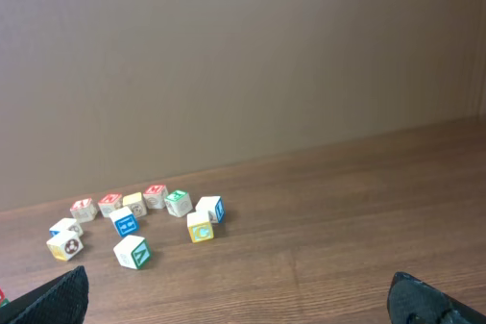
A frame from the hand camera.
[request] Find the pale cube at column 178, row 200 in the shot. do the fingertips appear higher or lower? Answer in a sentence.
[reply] In the shot, the fingertips appear lower than the pale cube at column 178, row 200.
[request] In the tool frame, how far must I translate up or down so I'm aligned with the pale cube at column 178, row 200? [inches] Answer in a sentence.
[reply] For the arm to point straight at the pale cube at column 178, row 200, its up/down shift in the tool frame is 6.7 in down.
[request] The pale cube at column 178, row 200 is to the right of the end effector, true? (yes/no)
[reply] no
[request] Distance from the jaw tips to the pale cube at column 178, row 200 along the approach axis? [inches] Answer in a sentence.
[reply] Only counting the approach direction, the pale cube at column 178, row 200 is forward of the fingertip plane by 13.8 in.
